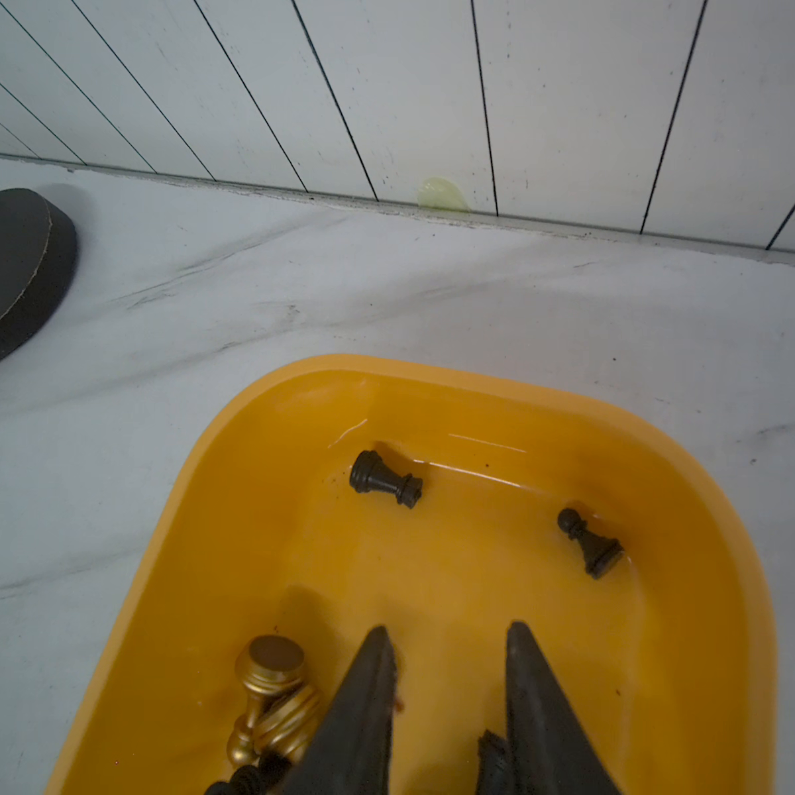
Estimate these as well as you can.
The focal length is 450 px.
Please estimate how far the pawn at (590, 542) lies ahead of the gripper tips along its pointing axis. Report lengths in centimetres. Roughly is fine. Roughly 6 cm.
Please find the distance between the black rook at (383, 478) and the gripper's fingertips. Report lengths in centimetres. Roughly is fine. Roughly 9 cm.
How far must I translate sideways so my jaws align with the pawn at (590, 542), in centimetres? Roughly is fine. 5 cm right.
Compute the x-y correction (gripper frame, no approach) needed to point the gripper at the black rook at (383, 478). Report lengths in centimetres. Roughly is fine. 3 cm left and 2 cm down.
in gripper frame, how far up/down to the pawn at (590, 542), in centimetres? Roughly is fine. 3 cm down.
